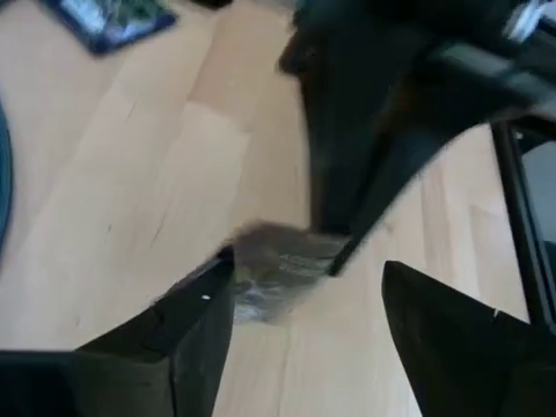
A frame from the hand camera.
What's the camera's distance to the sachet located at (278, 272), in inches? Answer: 4.8in
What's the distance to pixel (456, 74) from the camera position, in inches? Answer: 4.4in
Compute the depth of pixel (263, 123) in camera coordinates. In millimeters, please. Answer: 272mm
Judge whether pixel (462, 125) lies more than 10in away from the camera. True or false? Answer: false
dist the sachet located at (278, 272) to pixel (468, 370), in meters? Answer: 0.066m
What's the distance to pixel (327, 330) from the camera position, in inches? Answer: 8.5in
